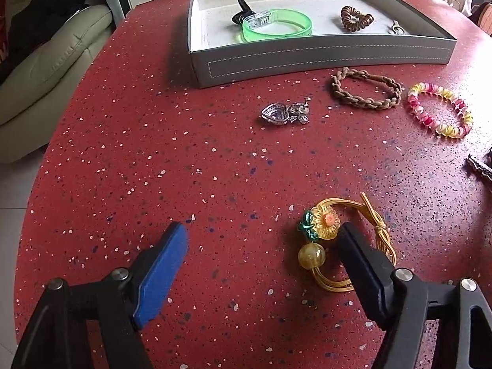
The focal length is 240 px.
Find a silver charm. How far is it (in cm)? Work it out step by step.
Position in the image: (279, 114)
Edges: (261, 112), (309, 110)
Size in the image = √((309 - 261)² + (112 - 110)²) = 48 px
Real size ≈ 3.4 cm
Depth = focal length · real size / size in the image = 240 · 3.4 / 48 = 17.0 cm
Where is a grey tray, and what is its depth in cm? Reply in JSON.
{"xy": [220, 55], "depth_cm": 17.2}
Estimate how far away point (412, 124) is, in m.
0.164
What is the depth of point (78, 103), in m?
0.213
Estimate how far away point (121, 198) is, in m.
0.144
